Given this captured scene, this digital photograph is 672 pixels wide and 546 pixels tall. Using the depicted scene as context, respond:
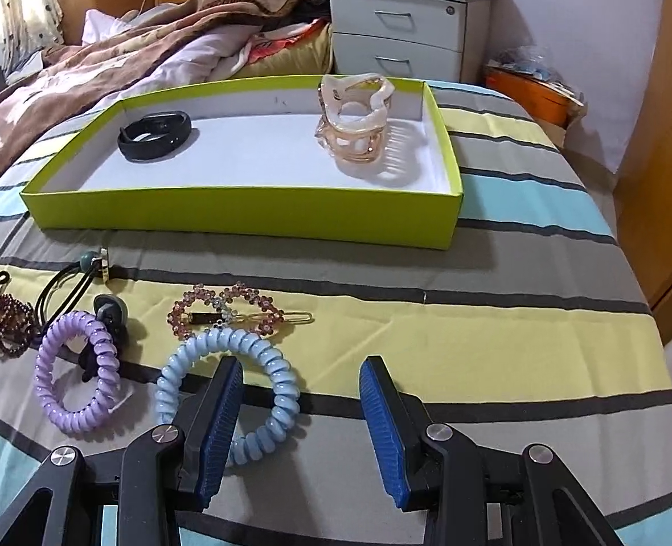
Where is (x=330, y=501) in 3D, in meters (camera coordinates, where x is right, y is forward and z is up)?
(0.000, 0.097, -0.074)

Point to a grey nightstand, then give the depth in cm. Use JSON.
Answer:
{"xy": [404, 28], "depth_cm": 74.2}

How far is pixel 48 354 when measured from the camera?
112 millimetres

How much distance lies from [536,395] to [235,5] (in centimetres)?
109.7

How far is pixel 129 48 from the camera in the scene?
0.85m

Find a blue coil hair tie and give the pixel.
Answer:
(192,358)

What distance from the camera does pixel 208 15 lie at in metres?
0.78

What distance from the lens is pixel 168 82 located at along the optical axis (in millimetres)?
552

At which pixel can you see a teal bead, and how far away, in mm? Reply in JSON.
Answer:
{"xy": [87, 261], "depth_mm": 151}

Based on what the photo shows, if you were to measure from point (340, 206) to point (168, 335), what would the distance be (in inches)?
3.67

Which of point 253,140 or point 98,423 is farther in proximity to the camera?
point 253,140

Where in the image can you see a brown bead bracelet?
(4, 321)

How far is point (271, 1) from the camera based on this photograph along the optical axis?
841 mm

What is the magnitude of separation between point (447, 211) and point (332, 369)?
0.269 ft

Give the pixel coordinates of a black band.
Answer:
[155,134]

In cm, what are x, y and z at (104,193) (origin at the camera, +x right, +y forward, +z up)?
(-12.2, 15.4, 4.3)

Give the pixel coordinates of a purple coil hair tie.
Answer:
[72, 381]

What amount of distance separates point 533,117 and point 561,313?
104.9 cm

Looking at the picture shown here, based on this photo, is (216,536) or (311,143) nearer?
(216,536)

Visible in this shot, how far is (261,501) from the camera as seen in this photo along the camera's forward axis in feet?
0.31

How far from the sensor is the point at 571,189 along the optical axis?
0.20 meters

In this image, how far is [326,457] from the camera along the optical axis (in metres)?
0.11

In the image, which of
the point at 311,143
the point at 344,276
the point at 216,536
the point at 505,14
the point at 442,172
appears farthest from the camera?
the point at 505,14
